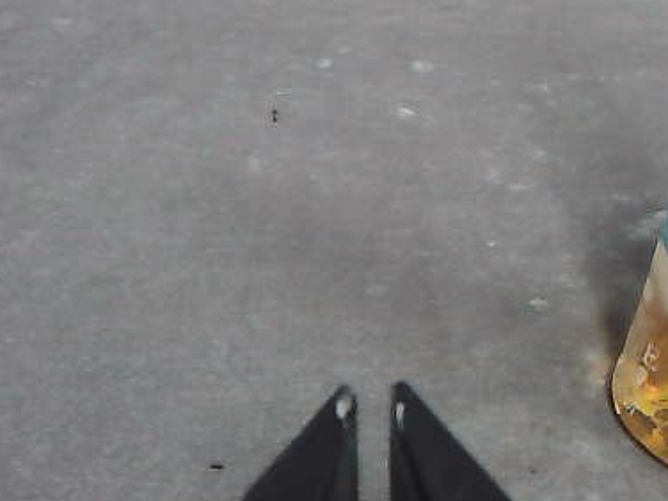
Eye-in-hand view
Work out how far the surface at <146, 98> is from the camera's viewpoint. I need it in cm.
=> 47.8 cm
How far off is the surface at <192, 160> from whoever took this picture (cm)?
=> 42.1 cm
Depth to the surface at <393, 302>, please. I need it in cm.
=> 33.2 cm
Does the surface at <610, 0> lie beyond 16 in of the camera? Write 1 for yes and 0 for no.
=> 1
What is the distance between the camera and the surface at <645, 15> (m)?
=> 0.641 m
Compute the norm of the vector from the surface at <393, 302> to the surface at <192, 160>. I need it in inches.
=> 5.8 in
